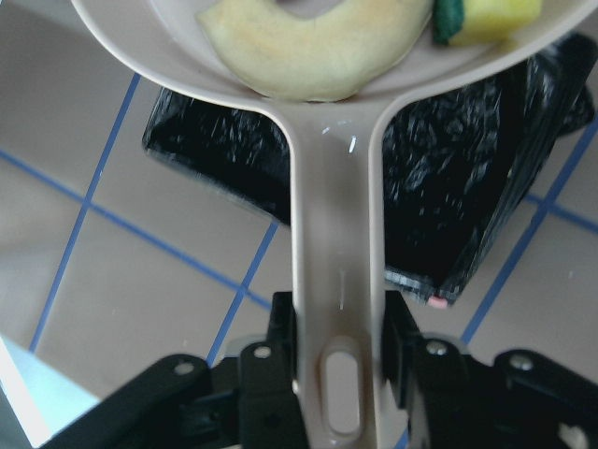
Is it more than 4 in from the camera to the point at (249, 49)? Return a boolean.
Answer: true
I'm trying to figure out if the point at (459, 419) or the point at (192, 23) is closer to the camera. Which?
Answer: the point at (459, 419)
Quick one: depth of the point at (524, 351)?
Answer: approx. 4.3 in
